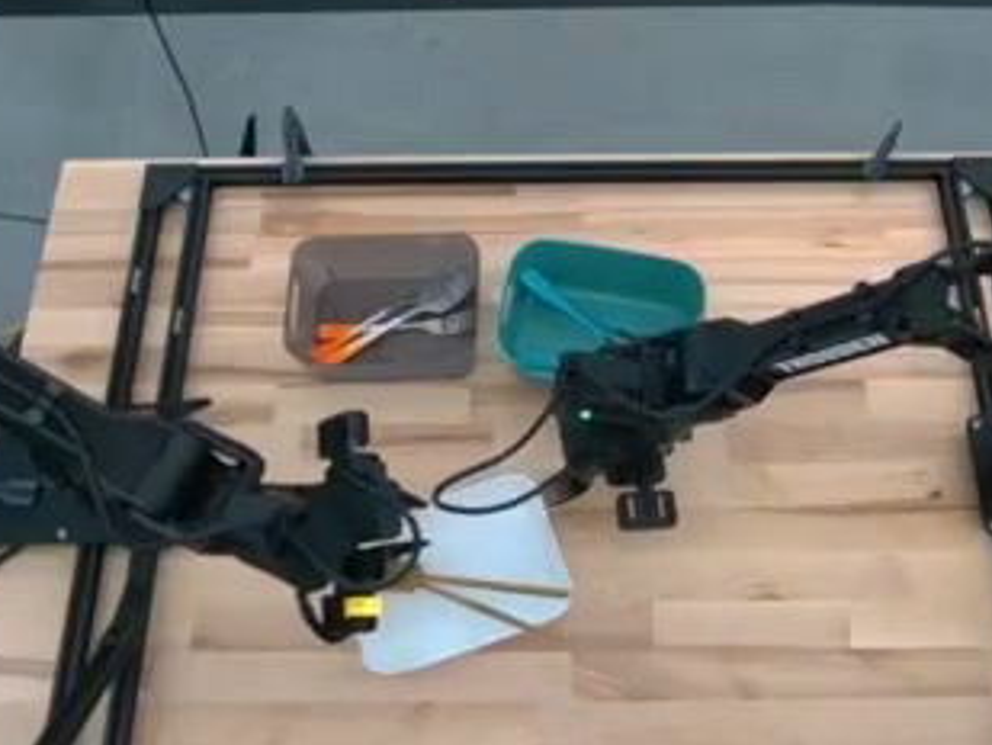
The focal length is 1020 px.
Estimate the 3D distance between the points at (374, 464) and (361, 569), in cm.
9.6
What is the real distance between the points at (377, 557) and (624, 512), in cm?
23.5
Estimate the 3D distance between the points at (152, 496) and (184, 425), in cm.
5.6
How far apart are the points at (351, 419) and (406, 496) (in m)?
0.089
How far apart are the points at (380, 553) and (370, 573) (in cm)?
1.7
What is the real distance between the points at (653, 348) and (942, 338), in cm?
24.7
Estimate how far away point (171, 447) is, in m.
0.722
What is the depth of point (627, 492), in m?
0.949
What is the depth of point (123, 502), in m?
0.716
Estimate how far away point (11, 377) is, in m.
0.693
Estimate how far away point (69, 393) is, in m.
0.707
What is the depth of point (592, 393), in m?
0.856
